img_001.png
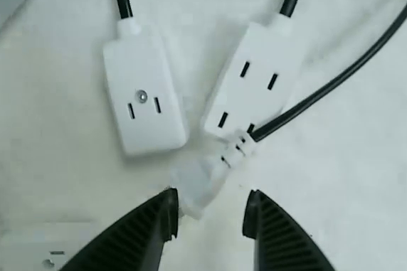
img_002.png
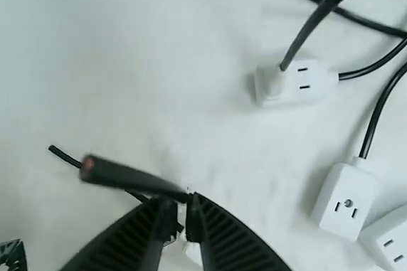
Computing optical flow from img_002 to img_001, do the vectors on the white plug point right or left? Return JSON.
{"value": "left"}
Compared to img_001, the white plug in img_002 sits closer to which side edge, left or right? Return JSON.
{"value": "right"}
